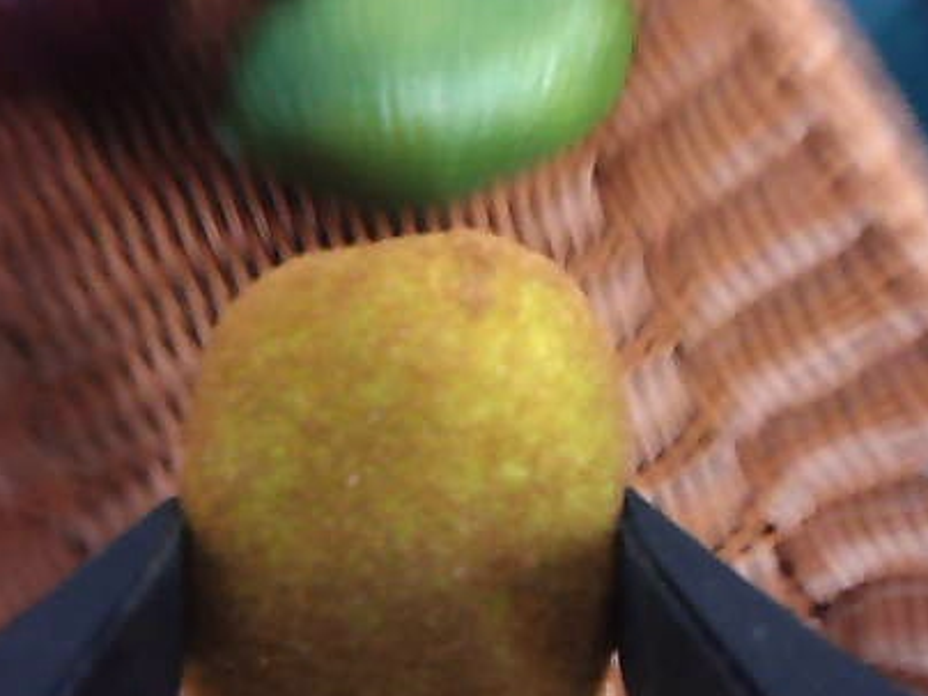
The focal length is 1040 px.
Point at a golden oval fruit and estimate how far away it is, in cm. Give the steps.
Location: (400, 515)
Edges: (191, 527), (616, 527)
Size in pixels = 616 - 191 = 425 px
True size: about 4.5 cm
Depth = focal length * true size / size in pixels = 1040 * 4.5 / 425 = 11.0 cm
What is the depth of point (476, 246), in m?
0.12
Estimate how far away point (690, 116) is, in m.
0.21
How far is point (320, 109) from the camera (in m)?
0.19
